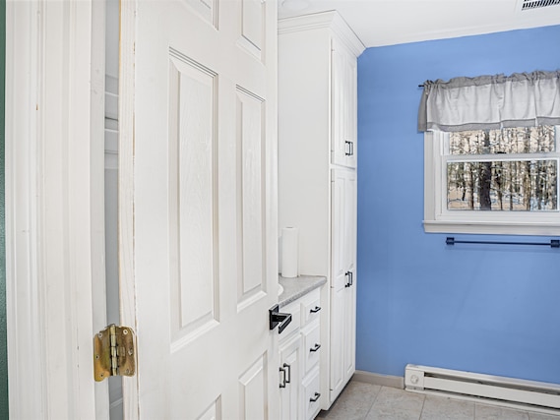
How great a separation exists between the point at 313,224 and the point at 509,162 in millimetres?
1392

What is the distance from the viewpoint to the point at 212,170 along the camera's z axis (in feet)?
3.68

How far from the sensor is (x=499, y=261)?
9.61 ft

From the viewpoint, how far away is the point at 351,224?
3.13 m

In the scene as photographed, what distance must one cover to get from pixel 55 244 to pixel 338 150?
7.21ft

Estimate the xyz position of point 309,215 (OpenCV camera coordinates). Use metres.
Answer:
(0.18, 0.04, 2.76)

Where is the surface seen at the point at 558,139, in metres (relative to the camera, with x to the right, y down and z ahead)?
(1.77, -0.45, 2.84)

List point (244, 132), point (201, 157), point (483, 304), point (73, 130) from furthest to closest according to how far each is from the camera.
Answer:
point (483, 304) > point (244, 132) > point (201, 157) > point (73, 130)

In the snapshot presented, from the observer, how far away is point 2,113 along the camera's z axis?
34.9 inches

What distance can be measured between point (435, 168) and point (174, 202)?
8.20 ft

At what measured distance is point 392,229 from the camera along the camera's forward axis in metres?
3.20

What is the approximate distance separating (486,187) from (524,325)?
921 millimetres

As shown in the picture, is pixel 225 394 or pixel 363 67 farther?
pixel 363 67

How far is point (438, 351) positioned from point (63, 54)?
118 inches

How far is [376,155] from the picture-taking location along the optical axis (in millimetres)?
3223

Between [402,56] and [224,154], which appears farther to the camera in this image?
[402,56]

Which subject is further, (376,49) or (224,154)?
(376,49)

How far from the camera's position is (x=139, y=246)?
0.85 metres

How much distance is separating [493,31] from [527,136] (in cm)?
71

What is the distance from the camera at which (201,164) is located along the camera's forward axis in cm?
107

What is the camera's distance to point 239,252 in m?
1.29

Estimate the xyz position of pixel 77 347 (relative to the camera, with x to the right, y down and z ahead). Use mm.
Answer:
(-355, 241, 806)

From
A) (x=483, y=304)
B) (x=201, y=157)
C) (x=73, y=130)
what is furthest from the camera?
(x=483, y=304)
